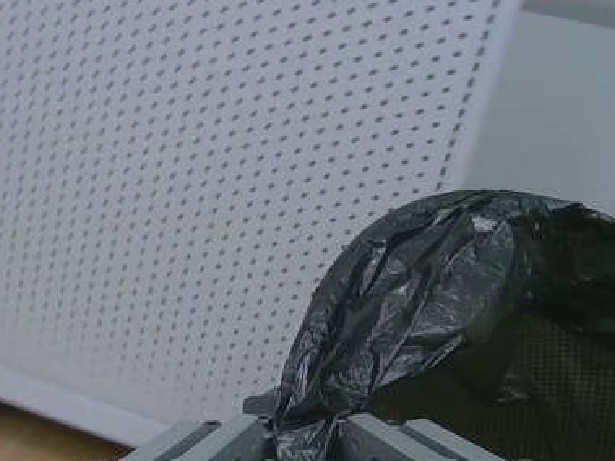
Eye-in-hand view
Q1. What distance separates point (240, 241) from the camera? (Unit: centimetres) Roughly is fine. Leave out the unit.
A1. 65

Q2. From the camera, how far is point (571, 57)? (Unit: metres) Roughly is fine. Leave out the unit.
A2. 1.05

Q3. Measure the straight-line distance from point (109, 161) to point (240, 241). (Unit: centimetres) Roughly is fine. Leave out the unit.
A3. 16

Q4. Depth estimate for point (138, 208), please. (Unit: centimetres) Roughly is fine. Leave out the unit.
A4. 66

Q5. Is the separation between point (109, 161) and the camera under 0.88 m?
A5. yep

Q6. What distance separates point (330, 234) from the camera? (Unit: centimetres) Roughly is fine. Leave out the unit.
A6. 63

